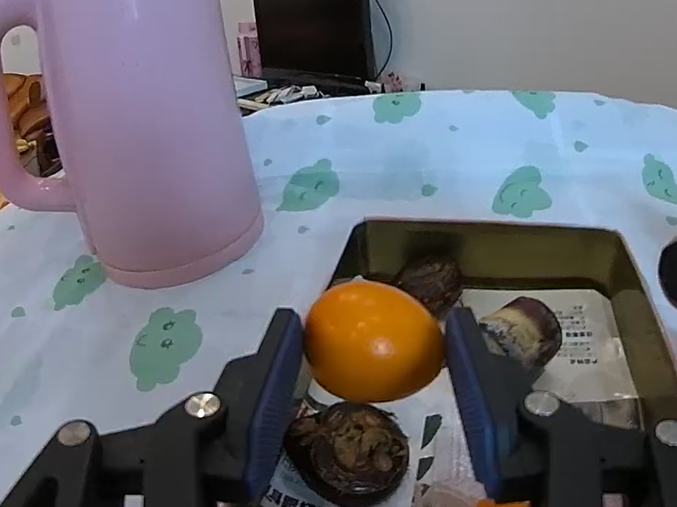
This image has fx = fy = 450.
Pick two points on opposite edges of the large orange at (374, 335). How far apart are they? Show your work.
Physical size ≈ 3.2 cm
Endpoints: (374, 282), (374, 402)
Size in pixels = 402 - 282 = 120 px
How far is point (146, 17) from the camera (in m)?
0.211
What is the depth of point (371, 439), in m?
0.141
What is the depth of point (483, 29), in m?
1.450
